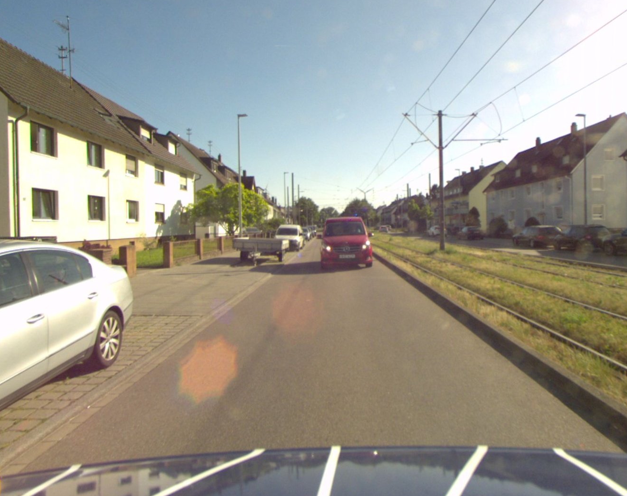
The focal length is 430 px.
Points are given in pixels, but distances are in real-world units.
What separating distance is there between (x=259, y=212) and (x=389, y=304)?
27.3m

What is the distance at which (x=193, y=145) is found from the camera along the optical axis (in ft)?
166

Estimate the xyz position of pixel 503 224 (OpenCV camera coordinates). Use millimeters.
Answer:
(22891, -2833, 50469)

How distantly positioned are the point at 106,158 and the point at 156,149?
305 inches

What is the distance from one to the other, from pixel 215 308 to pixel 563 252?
2079cm

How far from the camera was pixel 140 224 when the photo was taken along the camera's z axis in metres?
27.4

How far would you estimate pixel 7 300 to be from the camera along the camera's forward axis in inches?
176

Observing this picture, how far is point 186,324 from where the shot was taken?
788 cm

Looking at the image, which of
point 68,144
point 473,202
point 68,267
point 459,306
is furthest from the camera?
point 473,202

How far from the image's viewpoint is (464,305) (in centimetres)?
813

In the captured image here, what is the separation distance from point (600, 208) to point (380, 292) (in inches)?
1547

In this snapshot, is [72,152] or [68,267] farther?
[72,152]

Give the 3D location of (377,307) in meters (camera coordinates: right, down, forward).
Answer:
(1.31, 1.17, 8.63)

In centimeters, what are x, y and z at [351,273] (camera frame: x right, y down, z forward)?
(133, 84, 1473)

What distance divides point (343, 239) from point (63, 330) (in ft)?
40.3

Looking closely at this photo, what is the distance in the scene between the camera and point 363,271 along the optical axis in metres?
15.2

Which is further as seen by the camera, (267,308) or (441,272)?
(441,272)

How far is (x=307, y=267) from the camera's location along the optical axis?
18.3 m

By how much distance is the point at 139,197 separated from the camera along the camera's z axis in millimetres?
27332

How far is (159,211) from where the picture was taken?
30704mm

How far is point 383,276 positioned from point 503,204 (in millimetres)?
49427

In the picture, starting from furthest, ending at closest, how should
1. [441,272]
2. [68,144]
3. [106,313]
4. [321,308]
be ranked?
[68,144]
[441,272]
[321,308]
[106,313]

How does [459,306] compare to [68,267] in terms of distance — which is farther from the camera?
[459,306]
